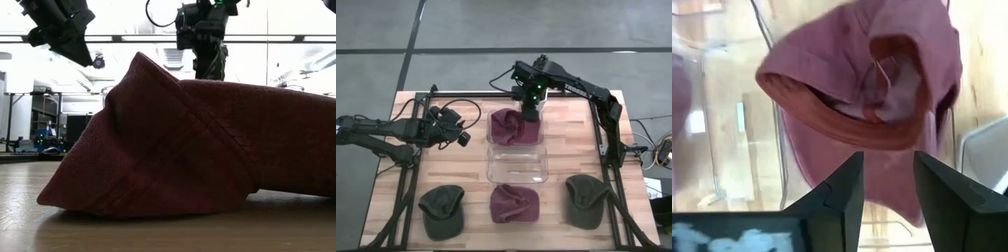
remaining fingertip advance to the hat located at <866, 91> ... 14 cm
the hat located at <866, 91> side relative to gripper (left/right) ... left
